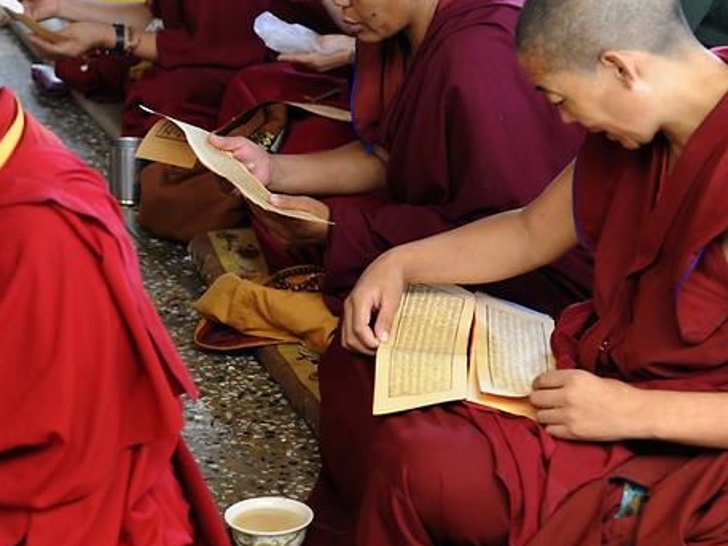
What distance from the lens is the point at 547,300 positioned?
12.8ft

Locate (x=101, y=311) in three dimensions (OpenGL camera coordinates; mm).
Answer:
(-417, -61, -2580)

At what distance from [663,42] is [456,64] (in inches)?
36.7

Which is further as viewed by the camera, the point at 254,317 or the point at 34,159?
the point at 254,317

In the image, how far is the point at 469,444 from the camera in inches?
122

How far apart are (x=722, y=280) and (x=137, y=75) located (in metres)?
3.31

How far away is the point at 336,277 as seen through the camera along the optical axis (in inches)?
158

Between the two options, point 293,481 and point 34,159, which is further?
point 293,481

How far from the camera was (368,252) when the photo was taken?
13.0 feet

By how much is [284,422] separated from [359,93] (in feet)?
3.08

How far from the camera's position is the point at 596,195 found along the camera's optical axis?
3.25 meters

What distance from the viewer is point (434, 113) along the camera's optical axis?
3877mm

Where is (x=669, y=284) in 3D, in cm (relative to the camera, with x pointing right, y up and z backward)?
(56, -2, -307)

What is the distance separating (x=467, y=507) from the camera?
3.05 metres

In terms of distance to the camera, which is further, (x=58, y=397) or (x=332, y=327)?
(x=332, y=327)

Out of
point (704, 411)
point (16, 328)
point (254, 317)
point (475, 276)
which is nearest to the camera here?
point (16, 328)

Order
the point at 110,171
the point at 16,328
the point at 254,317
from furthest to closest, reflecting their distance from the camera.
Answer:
1. the point at 110,171
2. the point at 254,317
3. the point at 16,328

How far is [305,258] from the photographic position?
4.41 m

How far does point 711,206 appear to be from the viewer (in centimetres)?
293

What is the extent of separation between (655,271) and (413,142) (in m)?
0.99

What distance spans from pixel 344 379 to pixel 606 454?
2.02 ft

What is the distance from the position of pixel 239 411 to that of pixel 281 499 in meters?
0.62

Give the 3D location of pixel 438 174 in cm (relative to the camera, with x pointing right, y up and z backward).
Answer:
(18, 23, -390)
